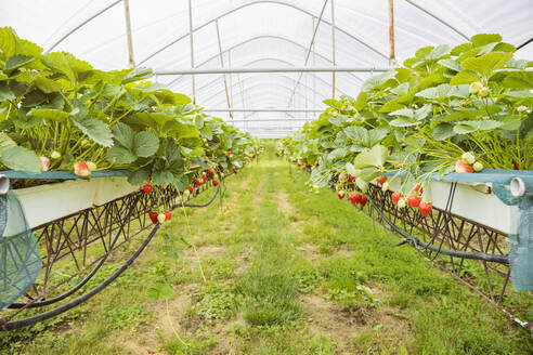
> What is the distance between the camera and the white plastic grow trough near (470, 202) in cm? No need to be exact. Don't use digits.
One hundred forty-five centimetres.
